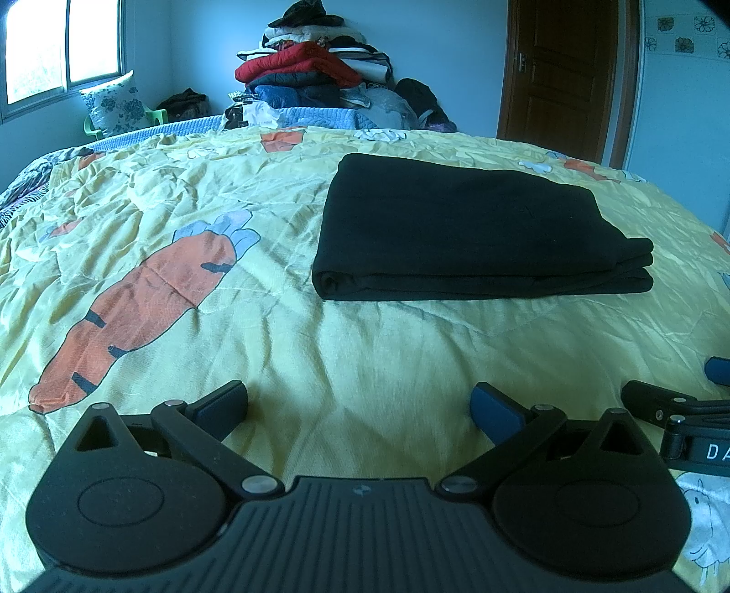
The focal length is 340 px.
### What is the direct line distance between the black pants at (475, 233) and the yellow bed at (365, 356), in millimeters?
Around 124mm.

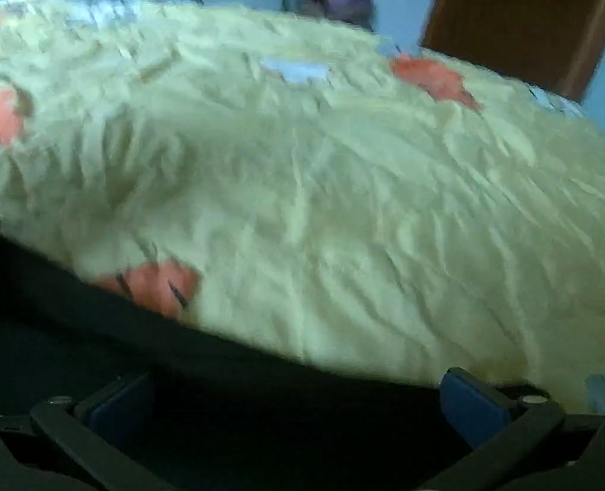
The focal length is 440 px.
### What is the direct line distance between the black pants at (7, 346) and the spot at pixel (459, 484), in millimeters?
Around 146mm.

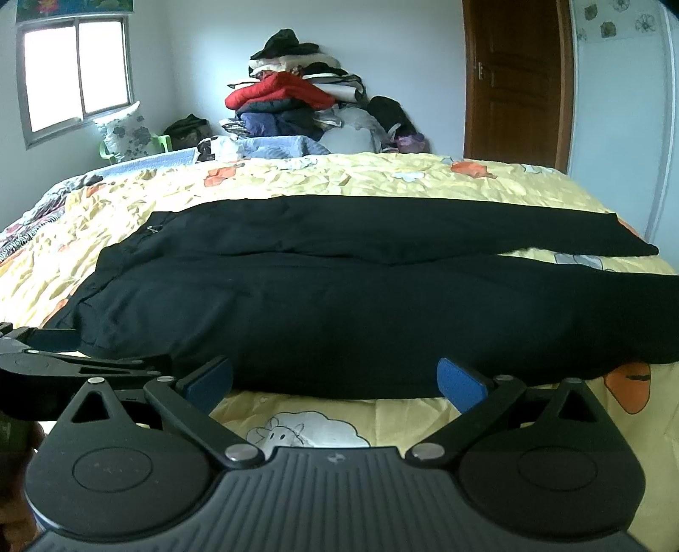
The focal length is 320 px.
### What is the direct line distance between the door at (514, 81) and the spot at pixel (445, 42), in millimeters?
Around 593mm.

